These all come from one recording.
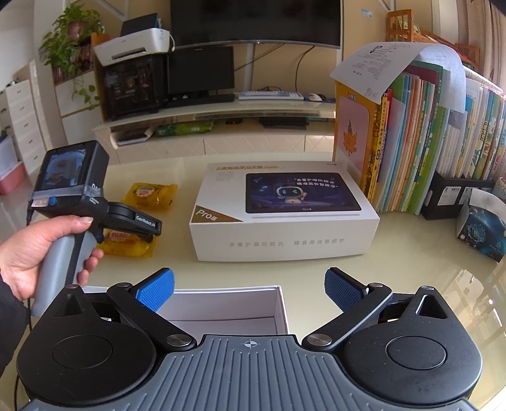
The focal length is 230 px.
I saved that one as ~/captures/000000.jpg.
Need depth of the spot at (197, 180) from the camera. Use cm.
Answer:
50.6 centimetres
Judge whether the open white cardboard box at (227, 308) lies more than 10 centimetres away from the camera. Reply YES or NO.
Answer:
YES
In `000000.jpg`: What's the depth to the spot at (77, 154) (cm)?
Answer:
18.4 centimetres
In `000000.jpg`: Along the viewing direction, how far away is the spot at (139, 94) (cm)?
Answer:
120.7 centimetres
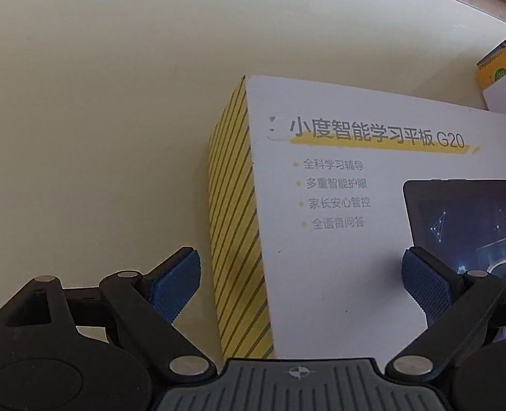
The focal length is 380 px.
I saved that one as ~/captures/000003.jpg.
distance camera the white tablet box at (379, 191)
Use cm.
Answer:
15.6 centimetres
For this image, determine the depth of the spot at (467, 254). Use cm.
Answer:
16.2 centimetres
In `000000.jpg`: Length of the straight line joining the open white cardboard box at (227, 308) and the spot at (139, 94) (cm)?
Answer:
146.0 centimetres
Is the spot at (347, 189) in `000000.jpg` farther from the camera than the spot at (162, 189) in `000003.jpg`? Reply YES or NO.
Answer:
YES
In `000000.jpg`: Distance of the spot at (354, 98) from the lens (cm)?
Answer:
33.8 centimetres
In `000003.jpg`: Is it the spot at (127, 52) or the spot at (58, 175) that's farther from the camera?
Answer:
the spot at (127, 52)
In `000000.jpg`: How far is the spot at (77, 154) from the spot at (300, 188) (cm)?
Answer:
29.2 centimetres
